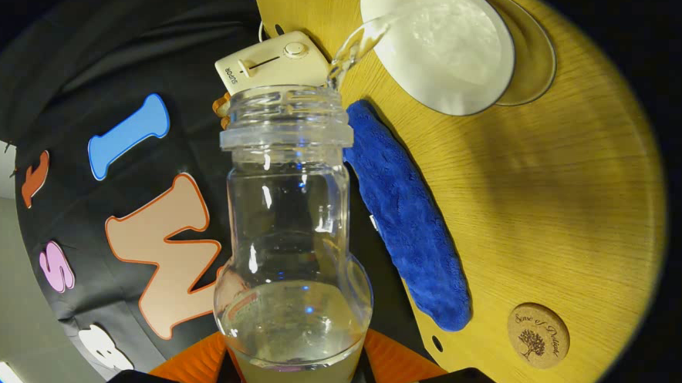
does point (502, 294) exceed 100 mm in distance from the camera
yes
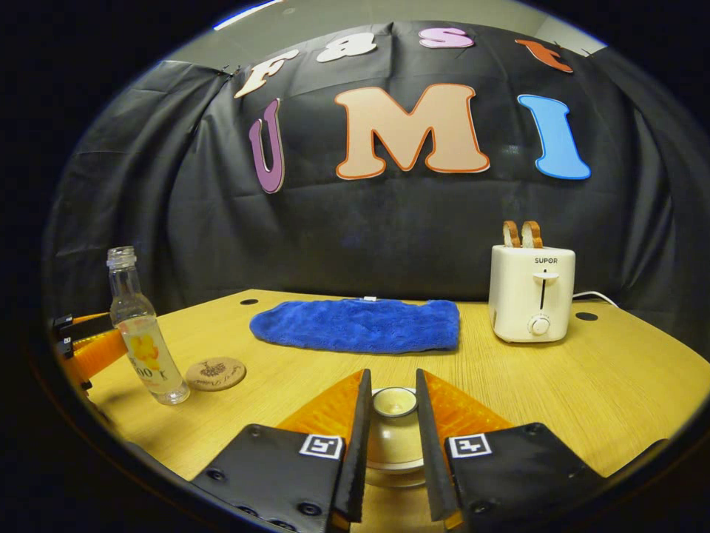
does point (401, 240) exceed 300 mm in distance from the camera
yes
